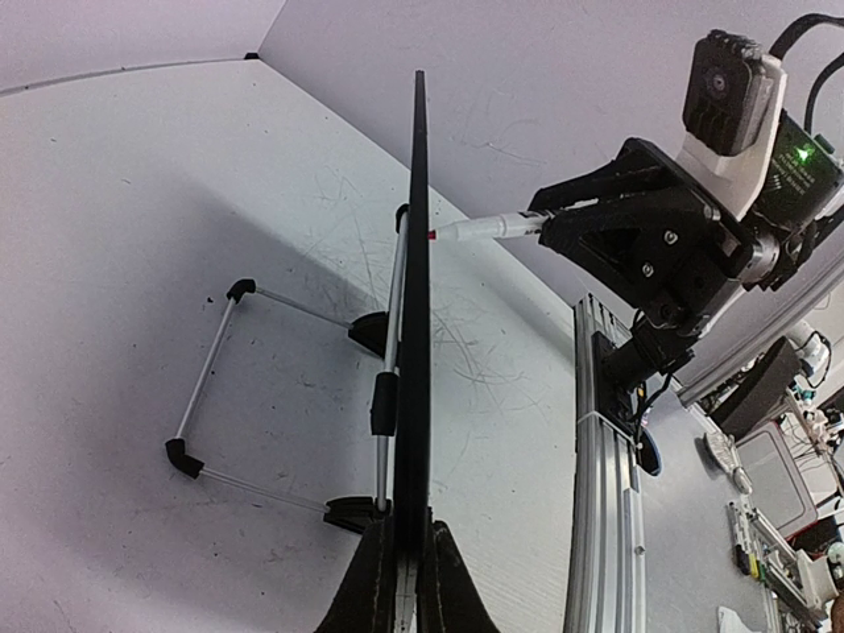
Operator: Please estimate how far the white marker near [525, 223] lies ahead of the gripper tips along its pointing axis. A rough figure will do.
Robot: About 12 centimeters.
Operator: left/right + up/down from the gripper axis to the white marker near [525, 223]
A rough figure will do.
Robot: 5 centimeters right; 4 centimeters up.
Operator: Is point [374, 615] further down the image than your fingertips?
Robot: Yes.
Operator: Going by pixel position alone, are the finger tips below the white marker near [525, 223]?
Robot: Yes.
